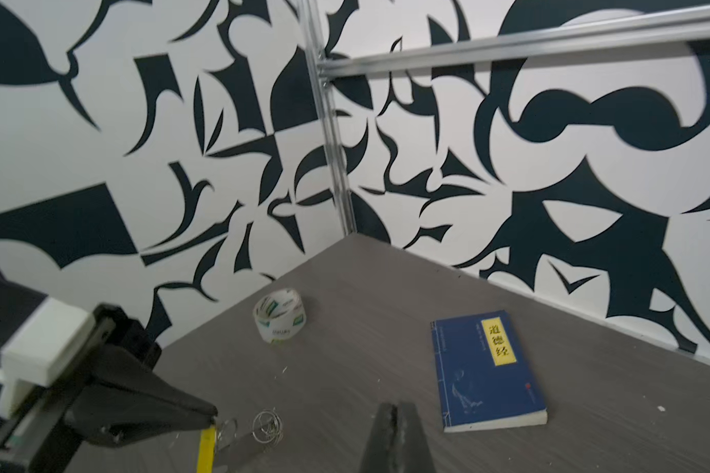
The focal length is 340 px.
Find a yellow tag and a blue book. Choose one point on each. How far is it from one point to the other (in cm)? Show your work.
Yellow tag: pixel (502, 354), depth ≈ 51.1 cm
Blue book: pixel (488, 391), depth ≈ 46.6 cm
Gap across the image ≈ 4.4 cm
Depth gap = 51.1 - 46.6 = 4.5 cm
Straight-line distance = sqrt(gap across the image^2 + depth gap^2) = sqrt(4.4^2 + 4.5^2) = 6.3 cm
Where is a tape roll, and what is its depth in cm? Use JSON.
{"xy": [283, 328], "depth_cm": 61.9}
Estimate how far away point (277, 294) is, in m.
0.68
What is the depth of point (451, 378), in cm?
49.5
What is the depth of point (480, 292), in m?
0.67
